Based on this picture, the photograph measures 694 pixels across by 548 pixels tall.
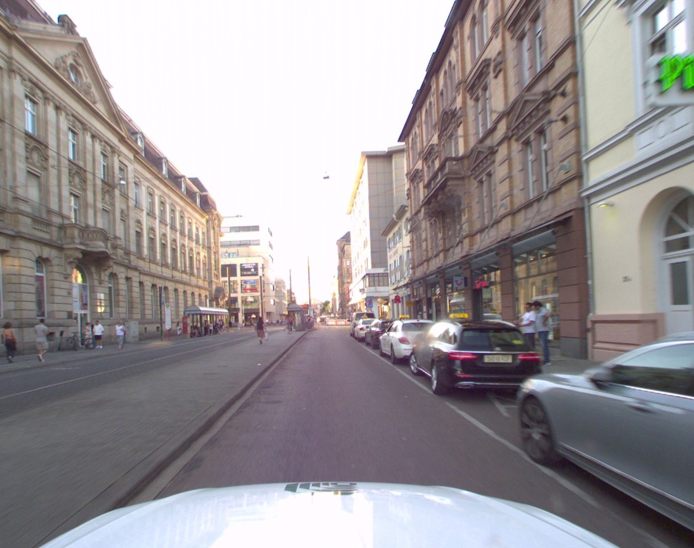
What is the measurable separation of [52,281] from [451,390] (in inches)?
998

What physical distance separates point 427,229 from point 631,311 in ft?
64.4

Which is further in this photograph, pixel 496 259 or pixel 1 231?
pixel 1 231

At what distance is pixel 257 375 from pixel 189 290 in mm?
47366

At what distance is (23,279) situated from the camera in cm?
2245

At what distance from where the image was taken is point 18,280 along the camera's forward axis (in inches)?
872

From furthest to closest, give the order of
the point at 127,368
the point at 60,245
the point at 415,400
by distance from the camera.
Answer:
the point at 60,245
the point at 127,368
the point at 415,400

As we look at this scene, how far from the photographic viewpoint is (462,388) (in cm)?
947

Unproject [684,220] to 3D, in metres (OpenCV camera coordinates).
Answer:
(7.50, -1.13, 10.66)

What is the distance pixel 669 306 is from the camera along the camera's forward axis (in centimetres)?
1036

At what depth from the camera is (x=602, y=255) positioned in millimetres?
11897

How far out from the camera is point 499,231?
60.3ft

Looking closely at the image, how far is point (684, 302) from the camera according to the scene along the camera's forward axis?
33.0 feet

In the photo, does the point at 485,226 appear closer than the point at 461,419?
No

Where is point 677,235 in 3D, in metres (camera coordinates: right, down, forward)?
(7.06, -0.77, 10.17)

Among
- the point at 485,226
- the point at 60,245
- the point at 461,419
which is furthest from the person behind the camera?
the point at 60,245

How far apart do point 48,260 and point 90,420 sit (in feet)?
77.8

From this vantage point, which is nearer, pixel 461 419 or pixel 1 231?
pixel 461 419

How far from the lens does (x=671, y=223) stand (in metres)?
10.6

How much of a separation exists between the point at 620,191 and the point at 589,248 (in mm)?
1669

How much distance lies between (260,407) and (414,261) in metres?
28.2

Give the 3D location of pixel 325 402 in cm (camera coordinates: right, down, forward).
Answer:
(-43, 234, 790)

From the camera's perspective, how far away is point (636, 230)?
35.2 ft
